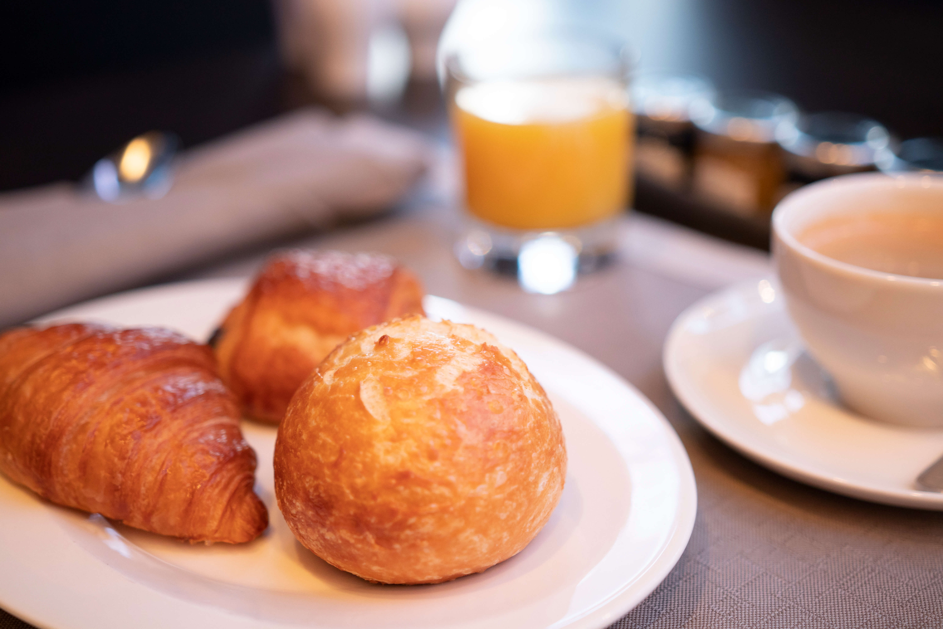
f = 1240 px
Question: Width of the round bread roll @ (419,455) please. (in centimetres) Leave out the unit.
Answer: 7.7

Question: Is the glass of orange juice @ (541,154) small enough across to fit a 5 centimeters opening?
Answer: no

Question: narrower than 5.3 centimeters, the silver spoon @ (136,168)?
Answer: yes

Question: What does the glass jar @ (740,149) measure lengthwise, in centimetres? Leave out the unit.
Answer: 5.3

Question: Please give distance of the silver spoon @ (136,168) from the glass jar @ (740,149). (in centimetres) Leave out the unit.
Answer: 26.8

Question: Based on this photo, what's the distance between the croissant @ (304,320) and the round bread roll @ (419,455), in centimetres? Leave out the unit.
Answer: 8.9

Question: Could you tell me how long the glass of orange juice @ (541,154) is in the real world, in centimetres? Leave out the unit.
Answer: 10.2

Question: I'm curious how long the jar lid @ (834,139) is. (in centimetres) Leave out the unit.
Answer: 4.7

